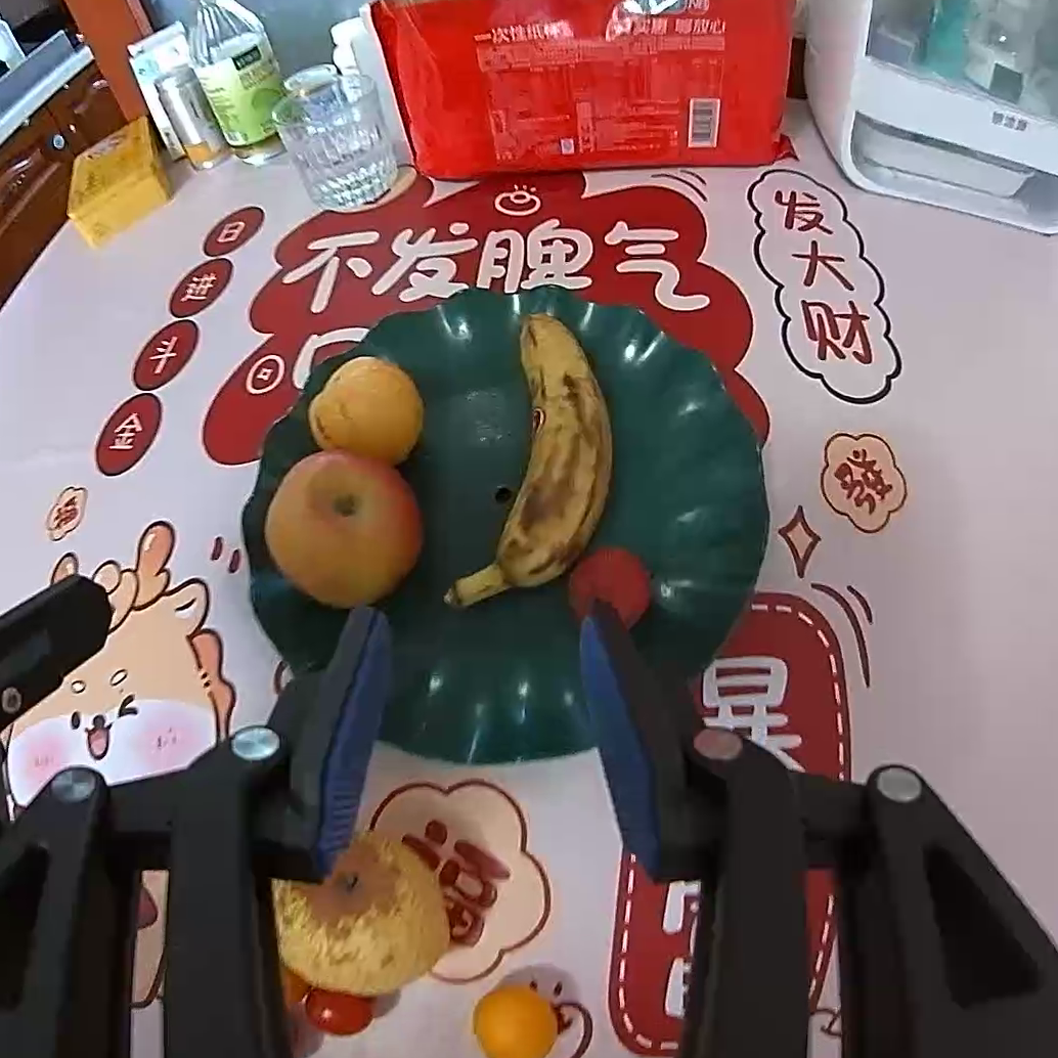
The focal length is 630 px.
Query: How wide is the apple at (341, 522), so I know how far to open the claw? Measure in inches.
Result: 2.5 inches.
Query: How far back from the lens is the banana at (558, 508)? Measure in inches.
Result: 9.8 inches.
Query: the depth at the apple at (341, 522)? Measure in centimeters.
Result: 24.0 centimeters.
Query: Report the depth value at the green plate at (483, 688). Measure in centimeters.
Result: 24.4 centimeters.
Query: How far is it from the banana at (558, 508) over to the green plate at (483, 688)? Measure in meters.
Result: 0.080 meters.
